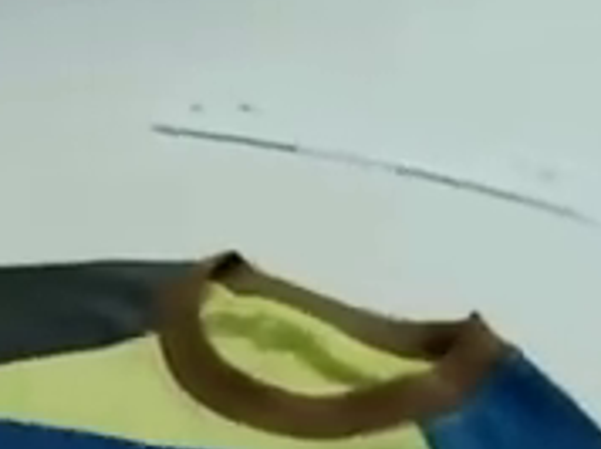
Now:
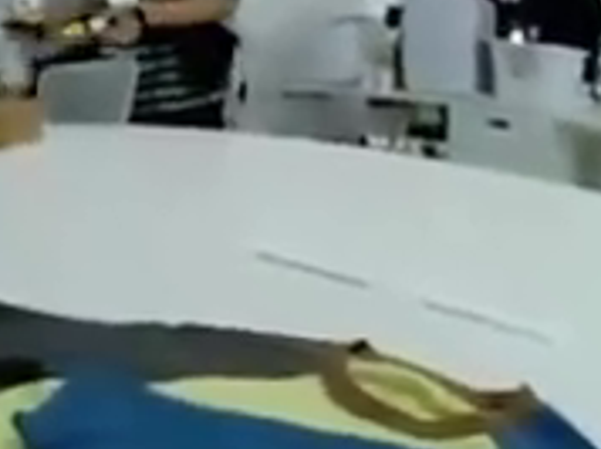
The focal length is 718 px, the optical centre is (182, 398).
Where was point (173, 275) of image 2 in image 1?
[36, 179]
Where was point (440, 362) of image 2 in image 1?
[411, 273]
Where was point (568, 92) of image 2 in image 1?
out of view
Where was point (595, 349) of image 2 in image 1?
out of view
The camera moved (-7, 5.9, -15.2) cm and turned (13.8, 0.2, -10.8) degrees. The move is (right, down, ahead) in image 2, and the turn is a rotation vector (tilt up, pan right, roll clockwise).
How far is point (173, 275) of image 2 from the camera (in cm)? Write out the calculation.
Same point in image 1: (36, 179)
Lens distortion: too large to triangulate
Depth ≈ 61.1 cm
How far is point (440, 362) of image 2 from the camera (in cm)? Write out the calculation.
Same point in image 1: (411, 273)
Lens distortion: too large to triangulate
Depth ≈ 44.4 cm
